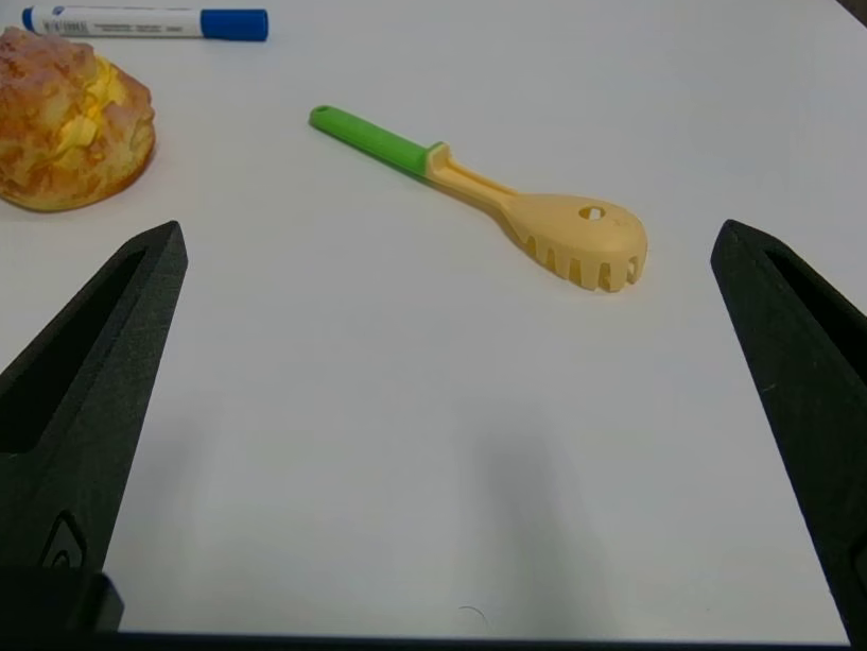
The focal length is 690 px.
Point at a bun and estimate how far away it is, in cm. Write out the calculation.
Position in the image: (54, 107)
Endpoints: (37, 209), (73, 43)
Apparent size = sqrt((73 - 37)^2 + (209 - 43)^2) = 170 px
True size: about 7.0 cm
Depth = focal length * true size / apparent size = 690 * 7.0 / 170 = 28.4 cm
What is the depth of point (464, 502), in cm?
20.0
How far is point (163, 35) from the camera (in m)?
0.410
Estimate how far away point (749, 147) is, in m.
0.335
